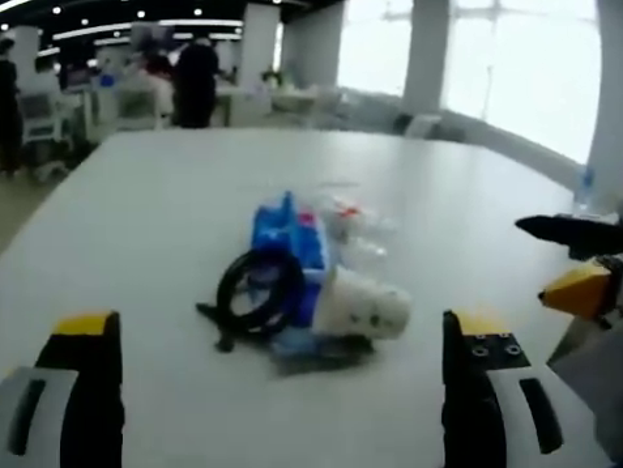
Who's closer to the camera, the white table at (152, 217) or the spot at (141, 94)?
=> The white table at (152, 217)
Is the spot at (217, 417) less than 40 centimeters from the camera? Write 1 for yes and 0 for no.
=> 1
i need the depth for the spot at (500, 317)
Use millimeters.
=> 319 millimeters
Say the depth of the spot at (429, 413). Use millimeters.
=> 205 millimeters
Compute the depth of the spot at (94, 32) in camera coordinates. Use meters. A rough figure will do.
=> 3.49 meters
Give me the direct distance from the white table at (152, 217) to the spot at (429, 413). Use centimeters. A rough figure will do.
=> 48 centimeters
